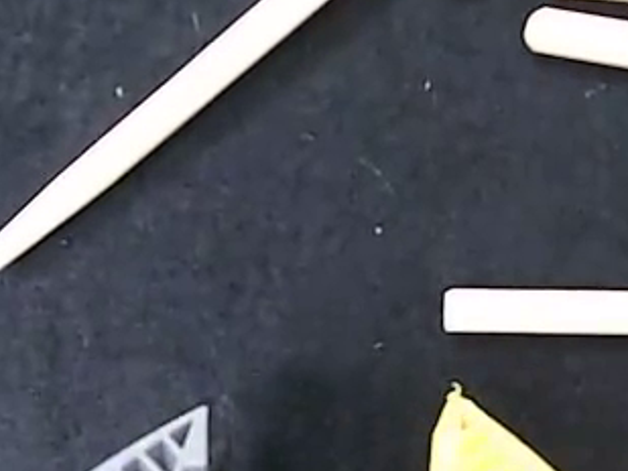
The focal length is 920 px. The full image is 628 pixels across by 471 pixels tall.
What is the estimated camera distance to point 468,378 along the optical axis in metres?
0.126

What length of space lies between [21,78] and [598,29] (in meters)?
0.079

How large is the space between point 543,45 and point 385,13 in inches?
0.85

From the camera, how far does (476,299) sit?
0.126 m

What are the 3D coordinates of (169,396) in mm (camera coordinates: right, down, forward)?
(-21, 23, 129)

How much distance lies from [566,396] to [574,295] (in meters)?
0.014

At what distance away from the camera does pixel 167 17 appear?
0.131 m

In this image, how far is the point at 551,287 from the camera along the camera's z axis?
12.6 cm

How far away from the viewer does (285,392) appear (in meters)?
0.128

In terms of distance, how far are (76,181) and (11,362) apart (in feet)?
0.092

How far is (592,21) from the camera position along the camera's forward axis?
0.124 m

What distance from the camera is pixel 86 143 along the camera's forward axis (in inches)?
5.18

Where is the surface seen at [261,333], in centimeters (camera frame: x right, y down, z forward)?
(-0.7, 1.4, 12.9)

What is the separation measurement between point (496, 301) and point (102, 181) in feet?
0.187

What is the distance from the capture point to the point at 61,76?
132mm

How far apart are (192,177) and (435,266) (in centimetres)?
3.6

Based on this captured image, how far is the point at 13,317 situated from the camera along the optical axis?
0.132 meters

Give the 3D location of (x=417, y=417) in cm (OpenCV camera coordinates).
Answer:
(1.4, 2.5, 12.7)
